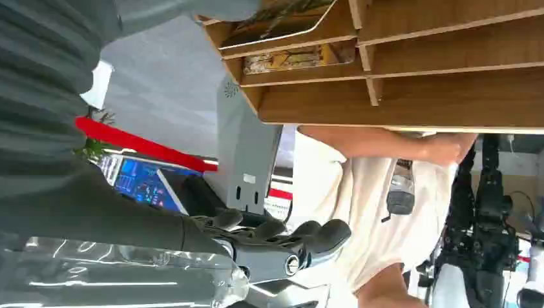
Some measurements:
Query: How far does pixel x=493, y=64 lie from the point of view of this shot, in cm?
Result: 12.2 centimetres
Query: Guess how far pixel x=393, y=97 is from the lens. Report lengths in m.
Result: 0.170 metres
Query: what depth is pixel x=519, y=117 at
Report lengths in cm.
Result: 13.3 centimetres
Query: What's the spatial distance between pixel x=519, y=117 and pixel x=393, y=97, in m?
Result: 0.061 metres
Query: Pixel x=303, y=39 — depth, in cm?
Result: 15.6 centimetres
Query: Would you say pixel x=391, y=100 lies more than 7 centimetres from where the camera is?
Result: yes
